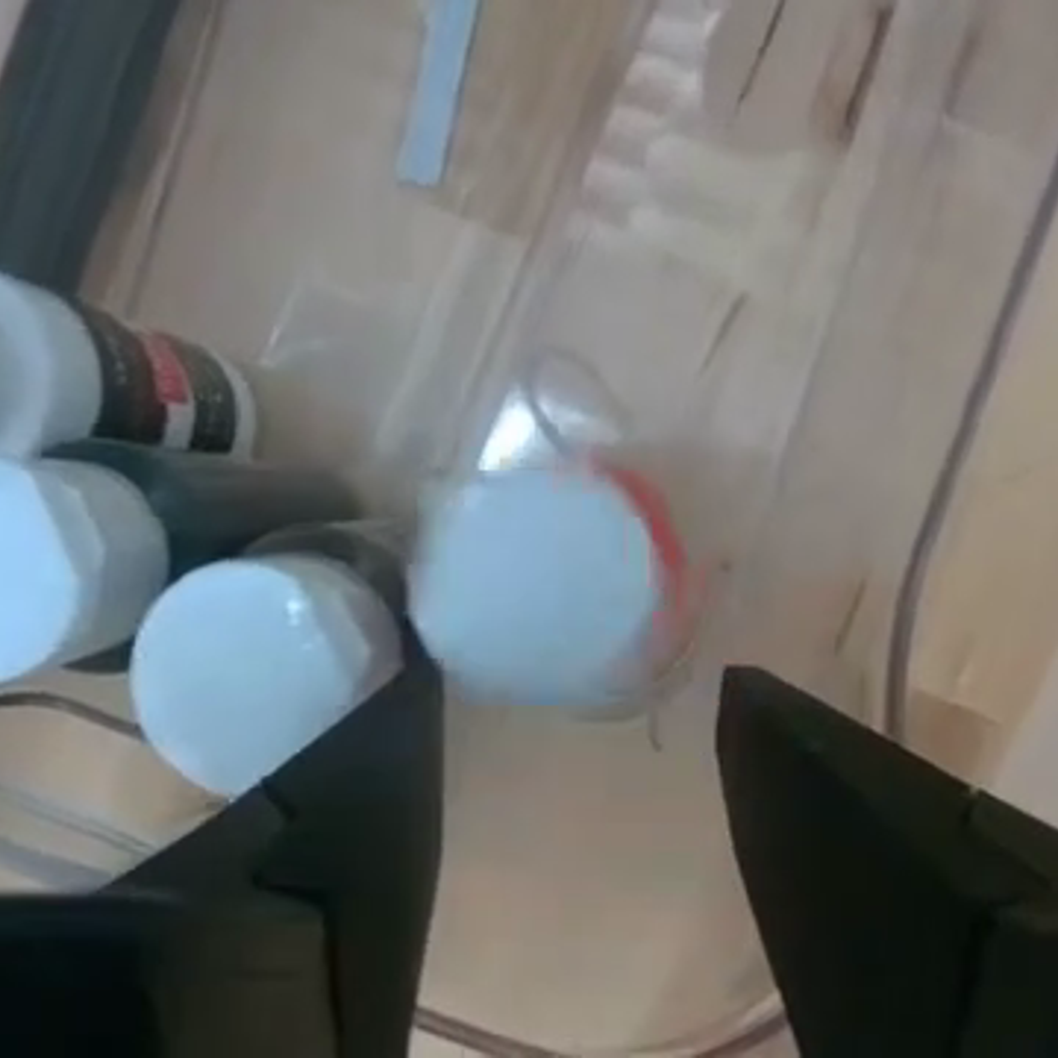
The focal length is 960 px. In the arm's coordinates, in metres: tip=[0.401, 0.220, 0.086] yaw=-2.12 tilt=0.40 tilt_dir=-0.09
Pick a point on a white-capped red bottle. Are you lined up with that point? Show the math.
White-capped red bottle: pixel (553, 589)
Going straight down, the gripper lands at: (605, 706)
Gap right in the picture ≈ -0.004 m
Gap up in the picture ≈ 0.015 m
Picture right, in the arm's axes = (cos(yaw), sin(yaw)) = (cos(-2.12), sin(-2.12)) = (-0.522, -0.853)
Picture up, in the arm's axes = (-sin(yaw), cos(yaw)) = (0.853, -0.522)
Move = gap right * picture right + gap up * picture up = -0.004 * (-0.522, -0.853) + 0.015 * (0.853, -0.522) = (0.015, -0.004) m
Target = tip + move = (0.401, 0.220) + (0.015, -0.004) = (0.416, 0.216) m
Distance to move = sqrt(0.015^2 + (-0.004)^2) = 0.016 m
Lined up (within 0.02 m)? 0.016 < 0.02, so yes
